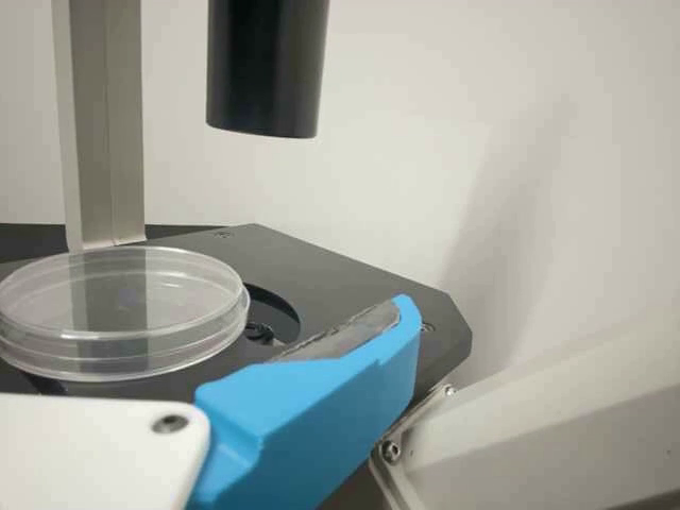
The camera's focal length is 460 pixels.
Need depth of the spot at (68, 141) from the camera. Use cm. Answer in JSON. -> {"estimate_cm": 25.6}
Tell me if the spot at (79, 103) is nearer to the camera than 20 centimetres. Answer in JSON. -> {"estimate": false}
Can you estimate how far the spot at (74, 130) is from the spot at (79, 237)? Use cm. Answer in JSON. -> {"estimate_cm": 6.0}
At what distance from the camera does the spot at (79, 237) appear? Use cm. Answer in JSON. -> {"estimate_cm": 26.7}
What's the depth of the spot at (111, 236) in this frame? Use cm. Answer in JSON. -> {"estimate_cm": 27.8}
